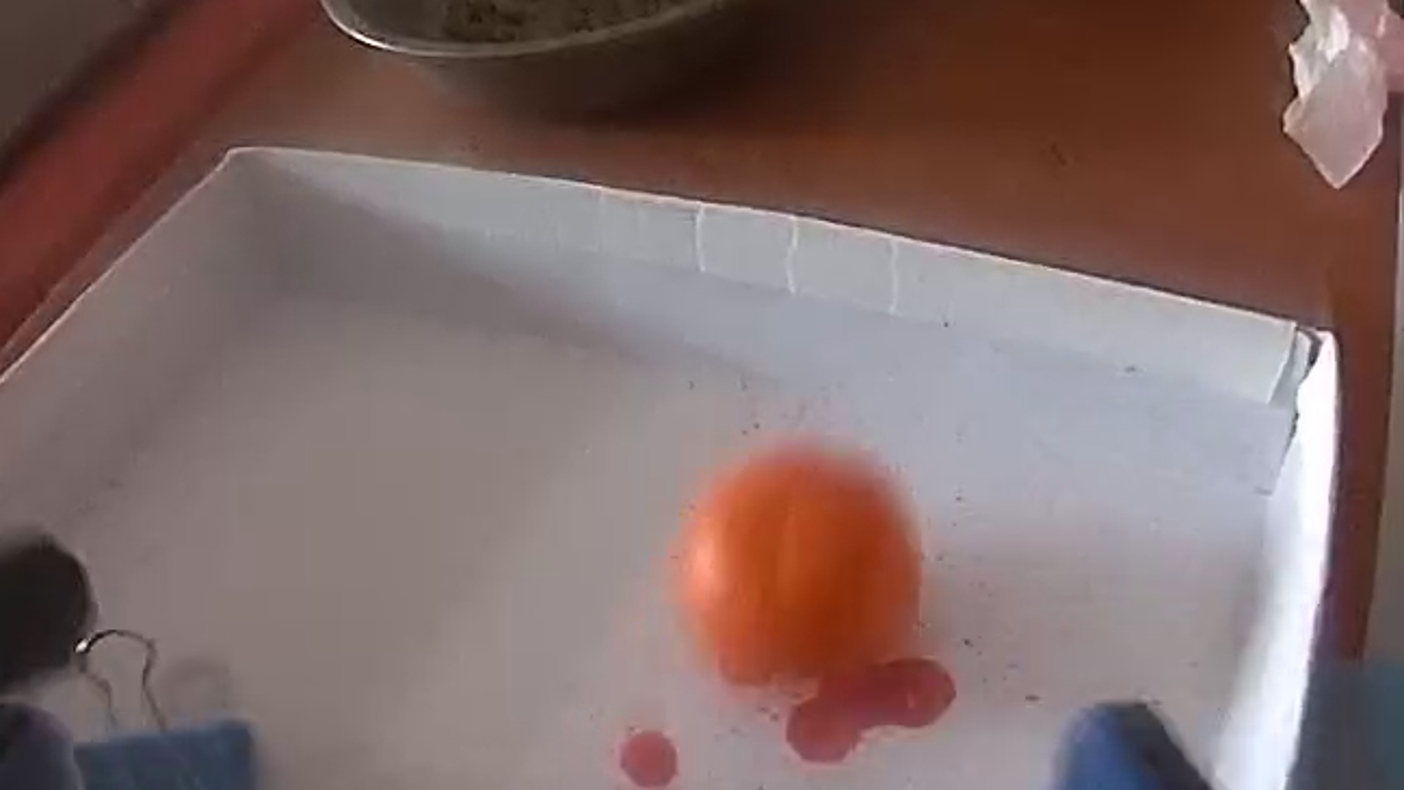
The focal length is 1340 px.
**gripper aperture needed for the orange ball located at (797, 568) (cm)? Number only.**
4.1

